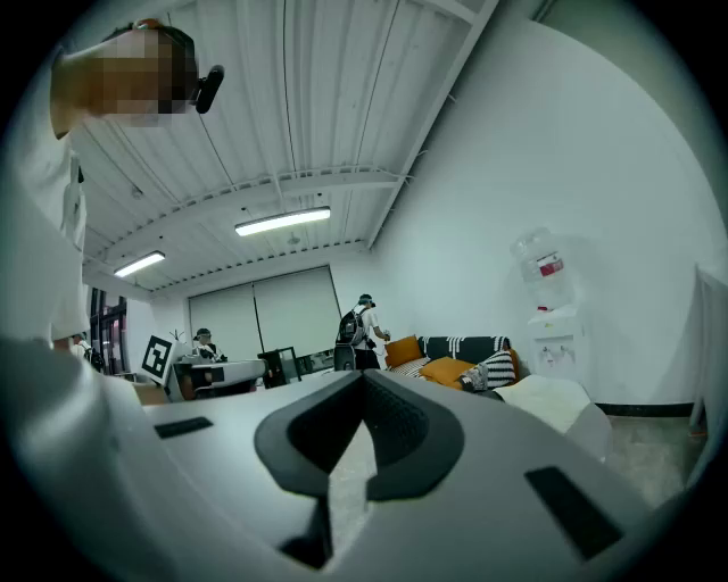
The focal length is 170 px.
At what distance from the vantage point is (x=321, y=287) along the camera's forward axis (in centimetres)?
311.9

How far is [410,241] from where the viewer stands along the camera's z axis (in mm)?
2067

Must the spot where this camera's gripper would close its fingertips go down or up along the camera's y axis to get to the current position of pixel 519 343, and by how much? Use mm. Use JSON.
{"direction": "down", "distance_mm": 370}

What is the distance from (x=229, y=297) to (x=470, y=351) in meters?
3.758

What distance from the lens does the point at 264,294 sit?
2.878 m

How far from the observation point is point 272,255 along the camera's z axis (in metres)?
2.848

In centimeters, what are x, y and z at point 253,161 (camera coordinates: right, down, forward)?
(-103.8, -116.4, 119.6)

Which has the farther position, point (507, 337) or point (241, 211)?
point (241, 211)

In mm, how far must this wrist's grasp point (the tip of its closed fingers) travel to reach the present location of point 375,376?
16

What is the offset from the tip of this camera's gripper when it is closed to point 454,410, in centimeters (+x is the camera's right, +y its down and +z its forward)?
(4.4, -0.2, -4.8)

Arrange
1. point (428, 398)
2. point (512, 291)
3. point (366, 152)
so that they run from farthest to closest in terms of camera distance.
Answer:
point (366, 152) → point (512, 291) → point (428, 398)

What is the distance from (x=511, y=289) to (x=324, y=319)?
2725 millimetres

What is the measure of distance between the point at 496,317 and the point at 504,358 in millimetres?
333

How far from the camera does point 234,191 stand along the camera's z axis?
140.1cm

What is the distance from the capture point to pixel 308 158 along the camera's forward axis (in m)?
1.394

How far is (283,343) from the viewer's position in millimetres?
2768

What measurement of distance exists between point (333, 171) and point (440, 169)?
1095 mm

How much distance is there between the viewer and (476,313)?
1.386 m

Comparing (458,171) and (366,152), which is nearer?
(458,171)

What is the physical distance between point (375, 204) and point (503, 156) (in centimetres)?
181.2

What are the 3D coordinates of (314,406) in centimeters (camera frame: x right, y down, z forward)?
(-2.3, 5.3, 6.7)

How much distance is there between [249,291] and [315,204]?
6.681 feet

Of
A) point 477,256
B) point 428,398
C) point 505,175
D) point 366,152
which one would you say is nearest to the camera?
point 428,398

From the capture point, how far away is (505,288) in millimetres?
1064

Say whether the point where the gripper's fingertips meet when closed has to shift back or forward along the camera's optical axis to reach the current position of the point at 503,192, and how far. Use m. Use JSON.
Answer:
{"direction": "forward", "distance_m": 0.759}

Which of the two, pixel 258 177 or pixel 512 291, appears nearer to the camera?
pixel 512 291

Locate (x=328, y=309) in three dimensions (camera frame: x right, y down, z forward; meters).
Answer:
(-0.689, 0.382, 3.053)
